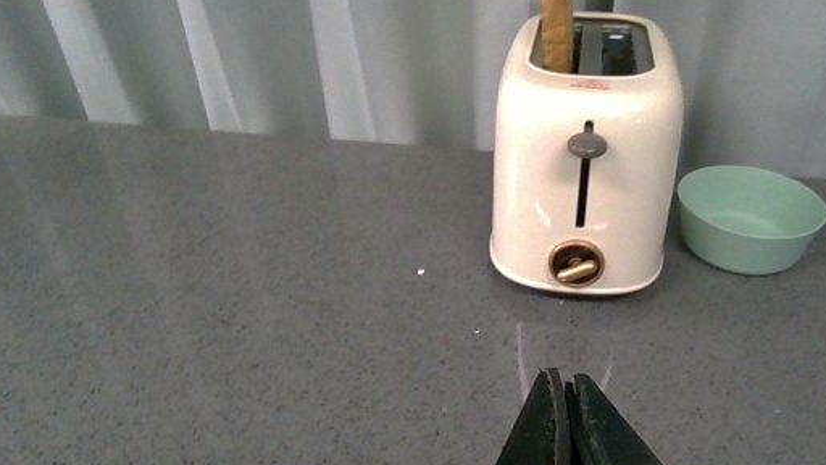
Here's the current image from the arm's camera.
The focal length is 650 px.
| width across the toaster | 4.7 in |
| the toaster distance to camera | 15.4 in |
